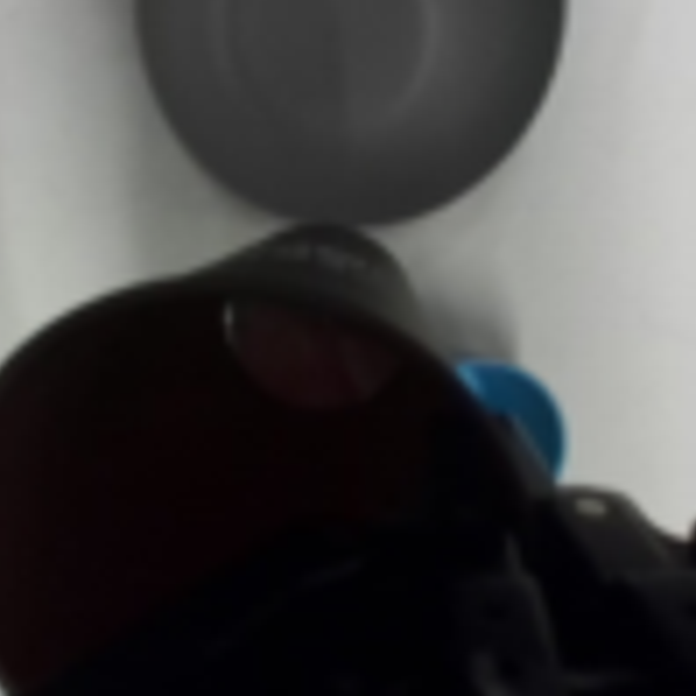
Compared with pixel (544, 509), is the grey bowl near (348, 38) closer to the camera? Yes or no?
no
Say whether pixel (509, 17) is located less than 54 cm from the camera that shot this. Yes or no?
yes
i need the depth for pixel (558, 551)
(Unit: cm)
11.3 cm
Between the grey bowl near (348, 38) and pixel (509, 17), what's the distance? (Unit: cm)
7.4 cm
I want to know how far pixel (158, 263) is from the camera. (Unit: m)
0.412 m
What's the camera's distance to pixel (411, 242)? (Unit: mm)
425 mm
